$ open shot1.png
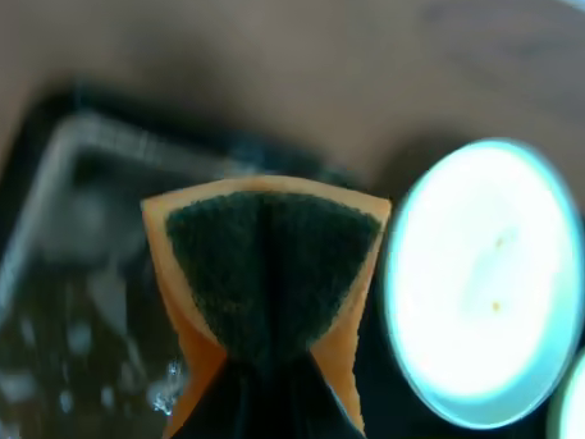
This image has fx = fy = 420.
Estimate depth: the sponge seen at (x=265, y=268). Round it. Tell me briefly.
9 cm from the camera.
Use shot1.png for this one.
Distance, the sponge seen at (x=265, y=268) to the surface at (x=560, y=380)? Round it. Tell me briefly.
My estimate is 33 cm.
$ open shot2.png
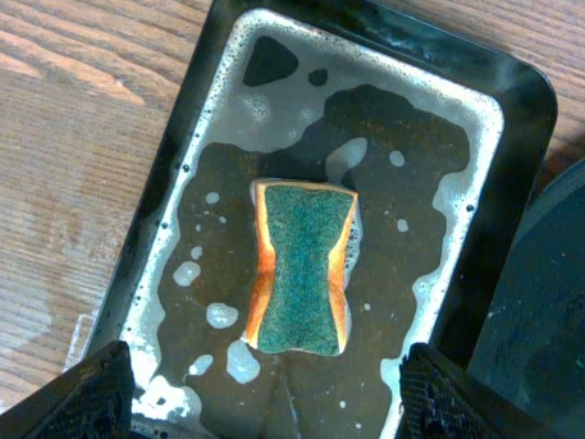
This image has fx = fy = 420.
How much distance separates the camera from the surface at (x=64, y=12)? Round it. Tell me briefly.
About 23 cm.
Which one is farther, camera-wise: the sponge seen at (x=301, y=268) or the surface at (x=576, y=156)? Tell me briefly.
The surface at (x=576, y=156), I'd say.
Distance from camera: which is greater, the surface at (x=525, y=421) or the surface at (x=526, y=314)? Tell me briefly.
My answer is the surface at (x=526, y=314).
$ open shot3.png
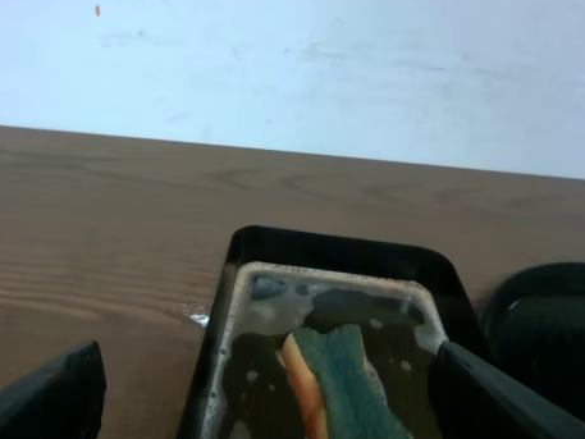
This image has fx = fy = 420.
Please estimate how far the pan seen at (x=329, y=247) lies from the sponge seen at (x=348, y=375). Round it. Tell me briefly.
roughly 13 cm
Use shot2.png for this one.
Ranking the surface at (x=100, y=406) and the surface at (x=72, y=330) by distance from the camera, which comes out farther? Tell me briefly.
The surface at (x=72, y=330) is farther.
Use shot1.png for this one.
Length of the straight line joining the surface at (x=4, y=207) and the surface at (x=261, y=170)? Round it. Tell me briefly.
It's about 14 cm.
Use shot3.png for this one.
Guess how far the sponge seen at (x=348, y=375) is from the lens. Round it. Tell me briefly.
Roughly 26 cm from the viewpoint.
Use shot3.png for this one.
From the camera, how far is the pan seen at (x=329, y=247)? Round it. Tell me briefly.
It's 37 cm away.
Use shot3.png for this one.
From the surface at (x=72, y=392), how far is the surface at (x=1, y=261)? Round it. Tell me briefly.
Roughly 33 cm.
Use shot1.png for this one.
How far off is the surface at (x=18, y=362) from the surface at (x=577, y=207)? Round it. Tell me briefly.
They're about 45 cm apart.
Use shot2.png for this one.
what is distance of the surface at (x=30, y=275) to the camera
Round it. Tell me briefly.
About 23 cm from the camera.
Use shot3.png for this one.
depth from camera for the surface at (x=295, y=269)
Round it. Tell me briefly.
About 37 cm.
